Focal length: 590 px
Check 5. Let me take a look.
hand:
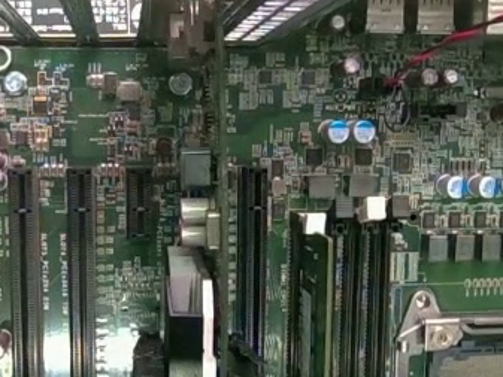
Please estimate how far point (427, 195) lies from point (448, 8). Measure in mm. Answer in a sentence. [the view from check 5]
They're about 68 millimeters apart.
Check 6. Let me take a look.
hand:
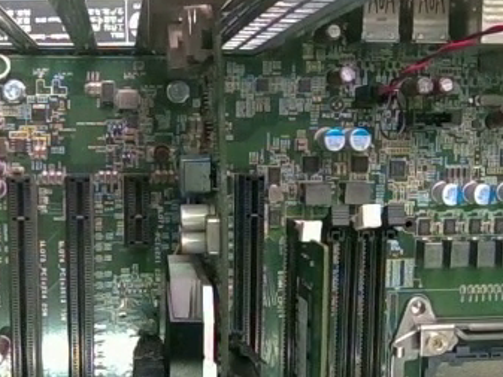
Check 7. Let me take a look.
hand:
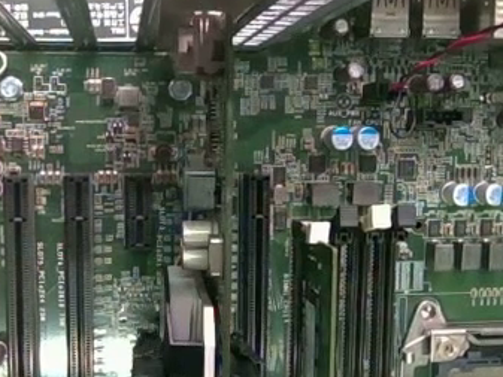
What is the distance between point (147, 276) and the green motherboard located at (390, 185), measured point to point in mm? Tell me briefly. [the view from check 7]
Around 94 millimeters, point to point.
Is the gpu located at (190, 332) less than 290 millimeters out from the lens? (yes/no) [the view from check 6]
yes
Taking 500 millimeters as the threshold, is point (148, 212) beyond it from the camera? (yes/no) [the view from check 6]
no
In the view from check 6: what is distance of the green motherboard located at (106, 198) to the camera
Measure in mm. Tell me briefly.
Roughly 209 millimeters.
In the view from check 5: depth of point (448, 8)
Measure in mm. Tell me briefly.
Looks like 211 millimeters.
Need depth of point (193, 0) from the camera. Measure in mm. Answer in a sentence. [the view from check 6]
I'd estimate 128 millimeters.
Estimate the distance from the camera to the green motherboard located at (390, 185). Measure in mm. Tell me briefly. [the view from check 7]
Roughly 224 millimeters from the viewpoint.
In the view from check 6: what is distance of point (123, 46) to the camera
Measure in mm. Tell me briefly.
Somewhere near 198 millimeters.
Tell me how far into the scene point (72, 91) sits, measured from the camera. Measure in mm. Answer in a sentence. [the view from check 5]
That's 202 millimeters.
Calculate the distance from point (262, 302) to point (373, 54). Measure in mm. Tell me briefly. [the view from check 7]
About 97 millimeters.
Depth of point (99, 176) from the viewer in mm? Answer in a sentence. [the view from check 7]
I'd estimate 201 millimeters.
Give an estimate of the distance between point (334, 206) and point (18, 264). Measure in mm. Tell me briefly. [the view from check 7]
~115 millimeters
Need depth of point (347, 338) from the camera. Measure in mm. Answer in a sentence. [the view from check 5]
The depth is 230 millimeters.
